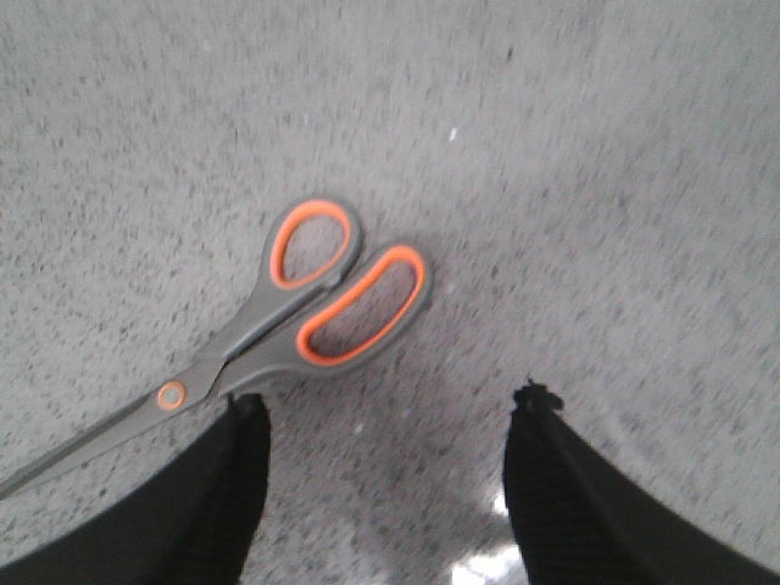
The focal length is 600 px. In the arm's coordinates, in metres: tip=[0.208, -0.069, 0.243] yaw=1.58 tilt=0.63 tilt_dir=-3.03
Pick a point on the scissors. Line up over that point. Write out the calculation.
Scissors: pixel (266, 340)
Going straight down, the gripper lands at: (403, 437)
Error right in the picture ≈ -0.058 m
Error up in the picture ≈ 0.038 m
Picture right, in the arm's axes = (cos(yaw), sin(yaw)) = (cos(1.58), sin(1.58)) = (-0.009, 1.000)
Picture up, in the arm's axes = (-sin(yaw), cos(yaw)) = (-1.000, -0.009)
Move = error right × picture right + error up × picture up = -0.058 × (-0.009, 1.000) + 0.038 × (-1.000, -0.009) = (-0.037, -0.058) m
Target = tip + move = (0.208, -0.069) + (-0.037, -0.058) = (0.171, -0.127) m
Length of the move = √((-0.037)² + (-0.058)²) = 0.069 m
Lined up already (within 0.02 m)? 0.069 ≥ 0.02, so no
